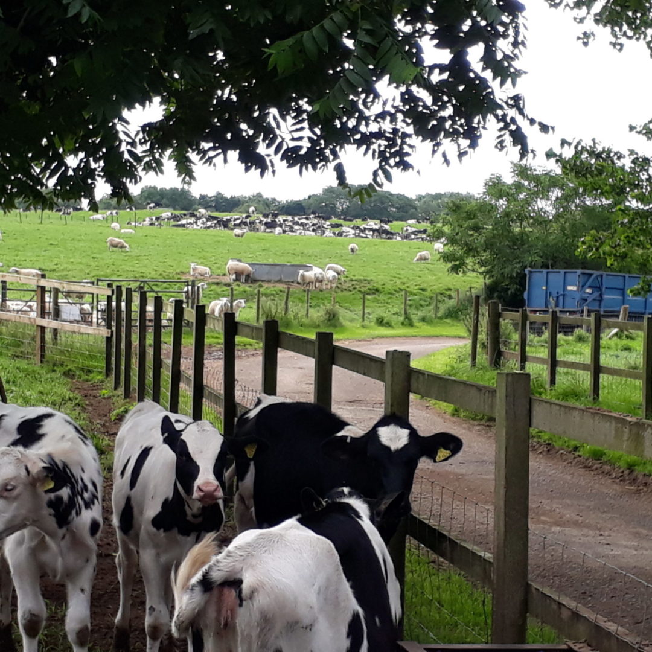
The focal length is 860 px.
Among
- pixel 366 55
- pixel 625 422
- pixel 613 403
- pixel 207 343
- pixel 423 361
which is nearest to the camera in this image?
pixel 625 422

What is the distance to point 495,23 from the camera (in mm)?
5598

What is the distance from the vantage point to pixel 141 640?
18.0 feet

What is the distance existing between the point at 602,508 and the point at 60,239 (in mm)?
54919

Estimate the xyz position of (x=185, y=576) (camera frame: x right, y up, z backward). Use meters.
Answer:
(-0.53, -0.95, -3.26)

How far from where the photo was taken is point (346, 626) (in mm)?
2967

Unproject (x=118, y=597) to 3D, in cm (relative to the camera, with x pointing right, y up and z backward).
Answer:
(-147, -192, -606)

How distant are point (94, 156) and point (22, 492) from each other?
2854 mm

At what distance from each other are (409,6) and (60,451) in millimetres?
3734

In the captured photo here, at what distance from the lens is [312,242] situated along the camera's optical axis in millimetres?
73188

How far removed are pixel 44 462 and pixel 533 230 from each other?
38.3 m

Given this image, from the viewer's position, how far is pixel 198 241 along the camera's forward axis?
217 ft

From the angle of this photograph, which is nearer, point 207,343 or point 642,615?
point 642,615

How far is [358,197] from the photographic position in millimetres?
7723

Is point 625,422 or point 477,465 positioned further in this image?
point 477,465

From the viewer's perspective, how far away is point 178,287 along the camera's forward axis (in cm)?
4097

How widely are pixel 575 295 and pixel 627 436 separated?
32779mm

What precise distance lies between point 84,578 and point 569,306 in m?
32.6

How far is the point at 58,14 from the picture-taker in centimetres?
545

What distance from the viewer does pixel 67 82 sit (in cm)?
584

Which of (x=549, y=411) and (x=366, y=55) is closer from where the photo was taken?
(x=549, y=411)

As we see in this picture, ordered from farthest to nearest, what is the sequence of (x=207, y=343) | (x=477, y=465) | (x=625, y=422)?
(x=207, y=343) > (x=477, y=465) > (x=625, y=422)

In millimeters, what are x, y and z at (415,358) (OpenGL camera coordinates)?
(2214, -818, -21391)
